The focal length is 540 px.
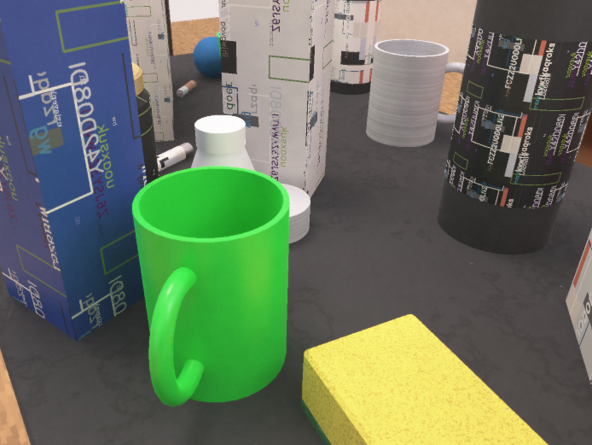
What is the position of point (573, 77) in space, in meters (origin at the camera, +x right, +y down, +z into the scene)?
(0.173, -0.090, 0.339)

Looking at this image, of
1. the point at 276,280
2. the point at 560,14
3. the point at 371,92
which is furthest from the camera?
the point at 371,92

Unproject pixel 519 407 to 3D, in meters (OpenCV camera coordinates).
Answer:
(0.116, 0.097, 0.285)

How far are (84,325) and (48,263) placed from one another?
0.151 feet

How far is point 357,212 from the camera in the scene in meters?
0.456

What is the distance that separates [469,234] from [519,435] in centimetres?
20.8

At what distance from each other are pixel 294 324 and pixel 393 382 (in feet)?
0.329

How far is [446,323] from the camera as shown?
13.37 inches

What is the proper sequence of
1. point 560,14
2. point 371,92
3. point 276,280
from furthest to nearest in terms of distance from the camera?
1. point 371,92
2. point 560,14
3. point 276,280

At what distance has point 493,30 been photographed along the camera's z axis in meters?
0.346

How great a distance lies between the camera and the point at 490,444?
21.8 centimetres

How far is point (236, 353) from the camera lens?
266 mm

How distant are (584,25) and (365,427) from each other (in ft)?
0.872

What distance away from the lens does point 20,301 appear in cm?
34.2

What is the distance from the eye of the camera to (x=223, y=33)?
40.2 cm

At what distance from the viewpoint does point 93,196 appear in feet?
0.951

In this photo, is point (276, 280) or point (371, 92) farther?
point (371, 92)

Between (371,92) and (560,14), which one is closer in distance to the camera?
(560,14)

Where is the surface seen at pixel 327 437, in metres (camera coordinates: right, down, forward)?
(0.015, 0.103, 0.258)

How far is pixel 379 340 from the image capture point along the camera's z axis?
26.7 centimetres

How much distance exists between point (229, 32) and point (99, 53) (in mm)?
154

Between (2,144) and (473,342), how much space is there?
0.283m
